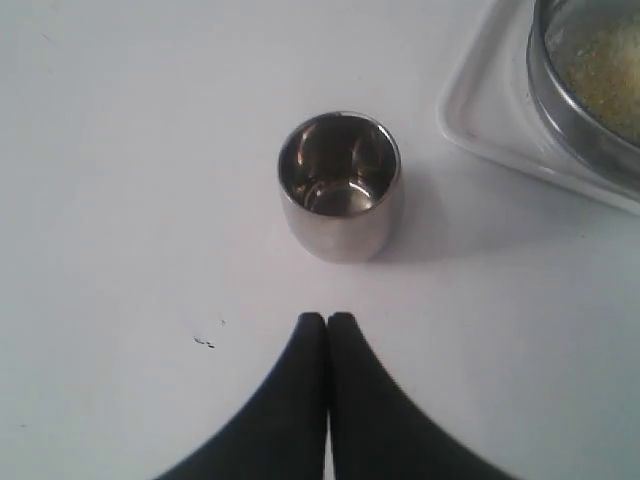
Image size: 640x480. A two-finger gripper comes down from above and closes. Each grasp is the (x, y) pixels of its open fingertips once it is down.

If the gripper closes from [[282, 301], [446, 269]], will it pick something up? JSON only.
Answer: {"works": false, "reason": "misses"}

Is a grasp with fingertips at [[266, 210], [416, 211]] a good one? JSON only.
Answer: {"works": true}

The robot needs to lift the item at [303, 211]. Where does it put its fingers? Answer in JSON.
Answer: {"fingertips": [[266, 197], [416, 182]]}

